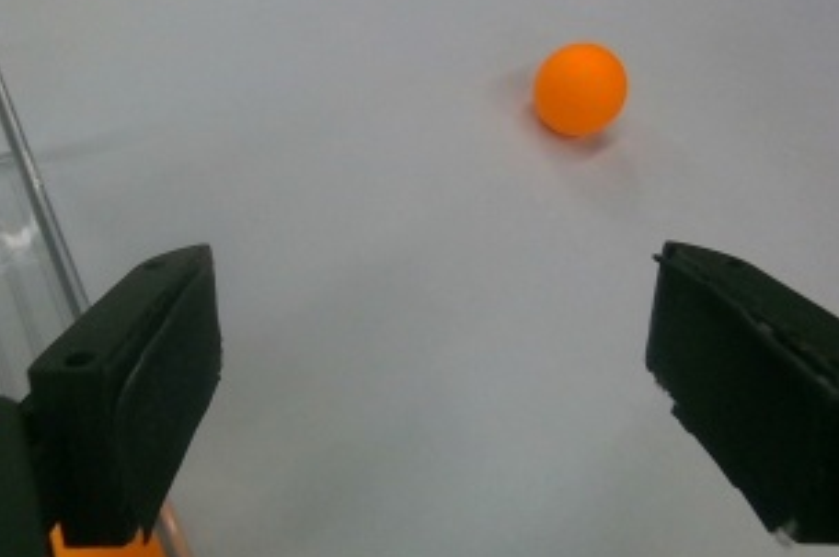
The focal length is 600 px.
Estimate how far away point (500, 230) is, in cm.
23.7
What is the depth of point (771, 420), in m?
0.070
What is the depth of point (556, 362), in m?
0.206
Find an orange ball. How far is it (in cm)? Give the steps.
Location: (583, 92)
Endpoints: (579, 42), (579, 139)
Size in the image = 139 - 42 = 97 px
True size: about 4.1 cm
Depth = focal length * true size / size in the image = 600 * 4.1 / 97 = 25.4 cm
